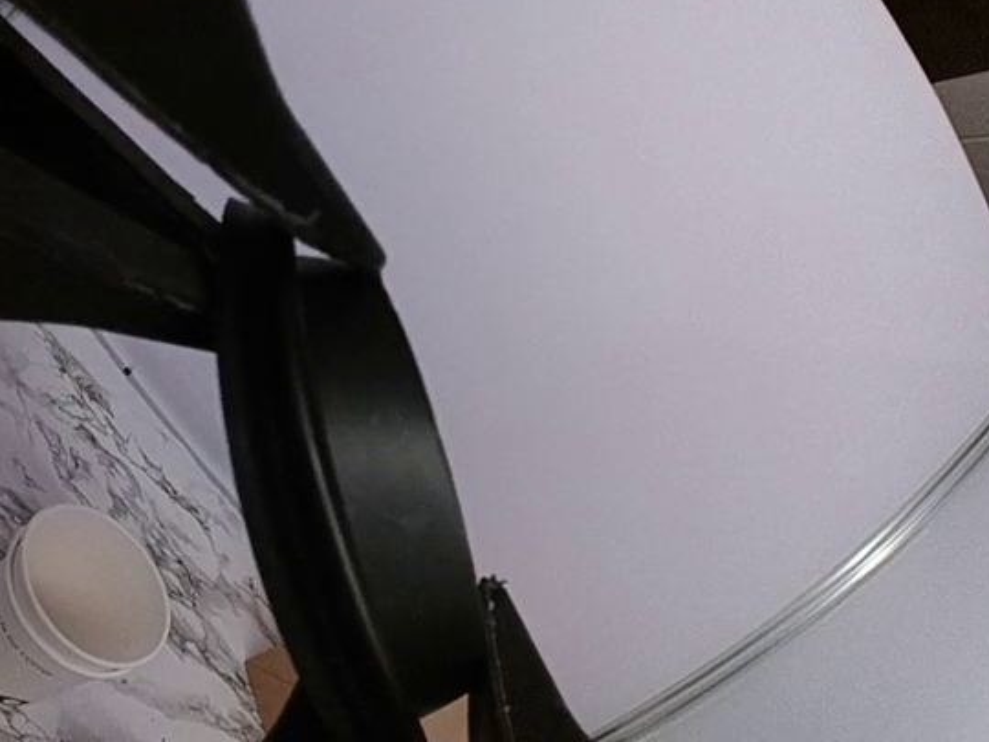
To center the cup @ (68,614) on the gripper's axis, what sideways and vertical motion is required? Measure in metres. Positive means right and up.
-0.172, -0.169
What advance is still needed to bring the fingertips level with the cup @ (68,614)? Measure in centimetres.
10.2
